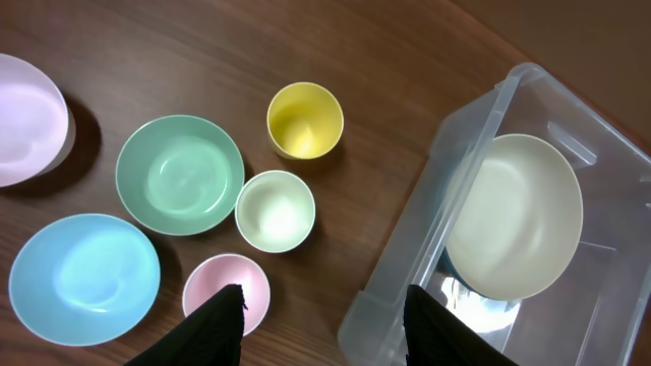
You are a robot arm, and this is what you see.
Suppose I rotate this shot 90° clockwise to make it portrait. Will the pink cup at (37, 123) sit lower or higher in the frame than the yellow cup at (303, 113)? higher
A crop window is centered on the pink cup at (37, 123). To re-center it on the yellow cup at (303, 113), which way should it slide, left or right? right
